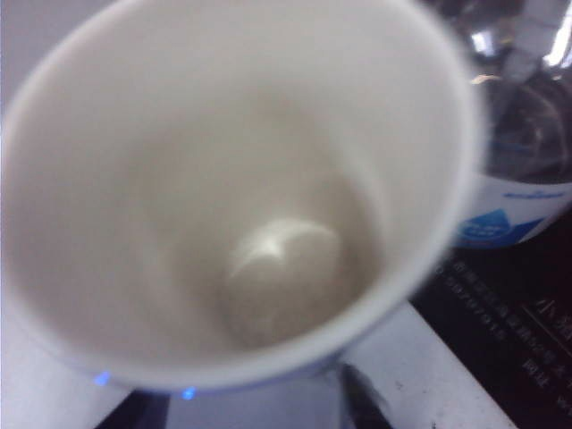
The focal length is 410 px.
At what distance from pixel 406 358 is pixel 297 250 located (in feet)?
0.202

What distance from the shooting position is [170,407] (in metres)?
0.164

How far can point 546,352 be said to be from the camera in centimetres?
15.6

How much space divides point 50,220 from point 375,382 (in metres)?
0.129

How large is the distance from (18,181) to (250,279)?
4.09 inches

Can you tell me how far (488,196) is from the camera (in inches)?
5.77

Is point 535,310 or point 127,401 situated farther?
point 535,310

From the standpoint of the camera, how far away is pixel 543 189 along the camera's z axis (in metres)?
0.133

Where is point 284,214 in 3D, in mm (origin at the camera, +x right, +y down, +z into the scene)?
(-3, 1, 176)

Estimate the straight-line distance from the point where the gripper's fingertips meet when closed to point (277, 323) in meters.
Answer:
0.071

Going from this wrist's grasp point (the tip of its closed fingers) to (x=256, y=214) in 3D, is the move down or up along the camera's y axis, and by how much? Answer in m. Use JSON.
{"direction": "up", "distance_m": 0.036}

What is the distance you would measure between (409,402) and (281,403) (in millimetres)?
50

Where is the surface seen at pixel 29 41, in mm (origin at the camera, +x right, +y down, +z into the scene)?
(-166, -108, 257)

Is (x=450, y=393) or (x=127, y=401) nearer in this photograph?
(x=127, y=401)

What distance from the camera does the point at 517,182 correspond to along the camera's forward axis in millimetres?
132

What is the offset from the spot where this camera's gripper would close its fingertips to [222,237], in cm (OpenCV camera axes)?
(-1.9, -2.7, 7.0)

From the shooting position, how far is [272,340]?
16.4 cm

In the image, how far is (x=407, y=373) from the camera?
0.161 meters

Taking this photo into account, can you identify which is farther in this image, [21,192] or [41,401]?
[41,401]

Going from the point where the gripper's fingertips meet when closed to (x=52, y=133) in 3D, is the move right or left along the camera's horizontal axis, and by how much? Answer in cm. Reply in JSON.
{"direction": "left", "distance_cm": 4.5}

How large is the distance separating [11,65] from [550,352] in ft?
1.055

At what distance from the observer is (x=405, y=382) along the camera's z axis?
0.523 ft

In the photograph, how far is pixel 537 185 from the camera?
0.430ft

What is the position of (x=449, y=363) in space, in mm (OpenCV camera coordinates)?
(62, 59, 160)

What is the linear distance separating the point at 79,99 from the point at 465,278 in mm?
153
